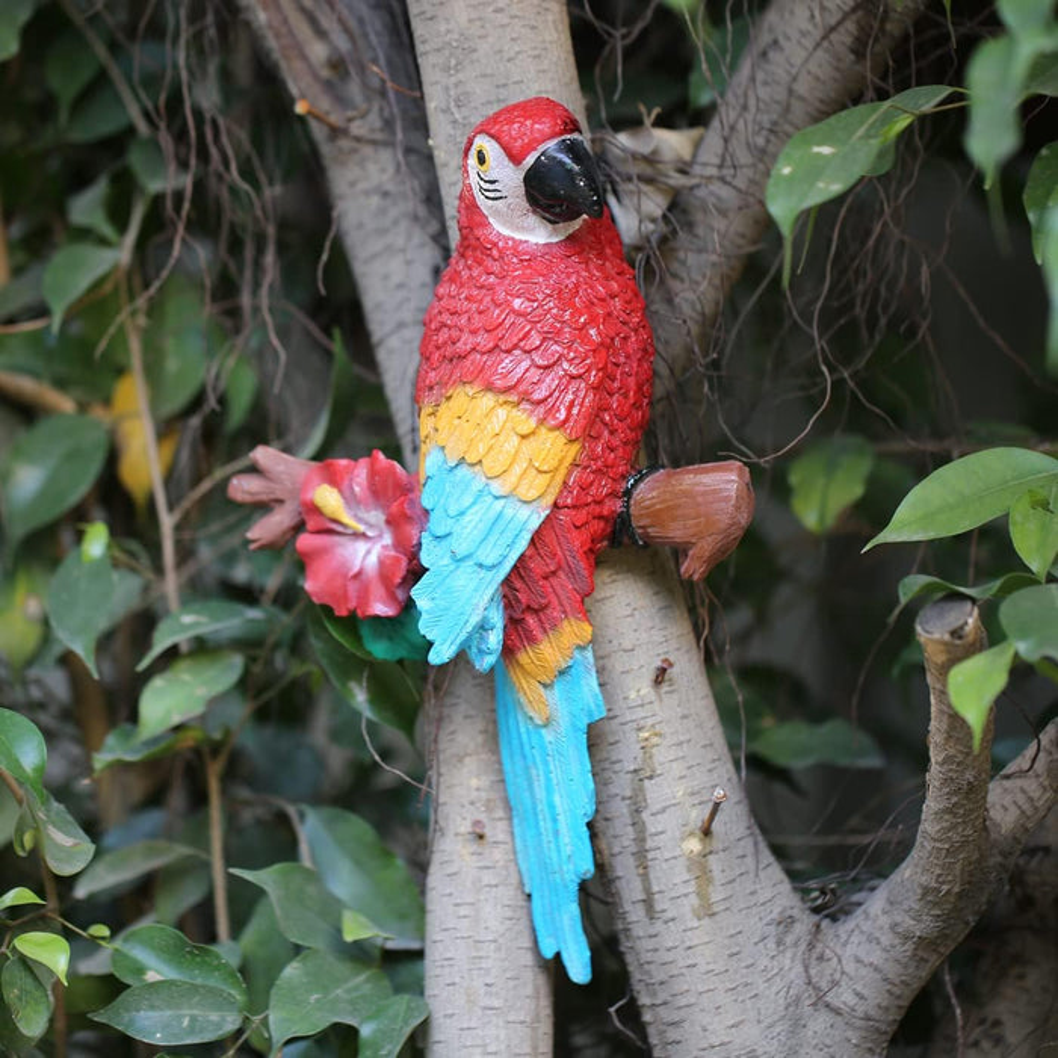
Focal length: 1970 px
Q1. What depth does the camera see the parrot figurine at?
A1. 67.0 centimeters

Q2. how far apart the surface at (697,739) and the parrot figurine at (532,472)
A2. 12.8 centimeters

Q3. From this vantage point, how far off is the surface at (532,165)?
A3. 67.3 centimeters

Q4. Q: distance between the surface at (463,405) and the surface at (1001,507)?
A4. 18.4 centimeters

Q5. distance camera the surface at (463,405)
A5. 67.9 centimeters

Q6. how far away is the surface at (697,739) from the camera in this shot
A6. 72.6 centimeters

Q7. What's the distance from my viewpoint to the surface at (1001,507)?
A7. 63.5 centimeters

